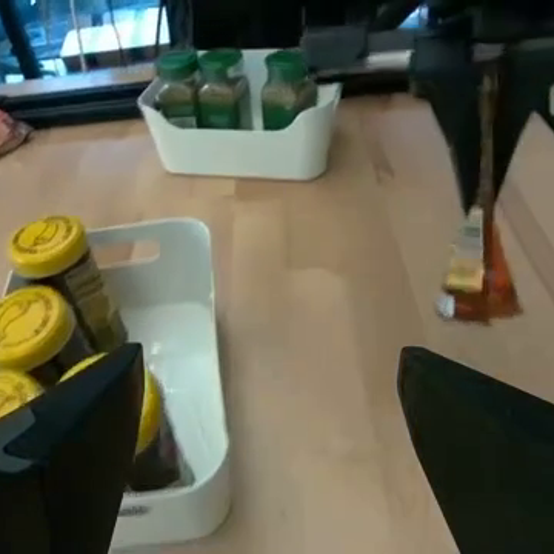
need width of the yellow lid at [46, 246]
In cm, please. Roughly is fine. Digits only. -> 5
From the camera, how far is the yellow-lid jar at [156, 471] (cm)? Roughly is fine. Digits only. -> 23
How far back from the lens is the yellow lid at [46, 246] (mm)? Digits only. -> 297
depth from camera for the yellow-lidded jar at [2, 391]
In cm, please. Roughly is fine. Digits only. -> 23
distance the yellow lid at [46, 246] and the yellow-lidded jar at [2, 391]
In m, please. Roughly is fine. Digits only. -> 0.10
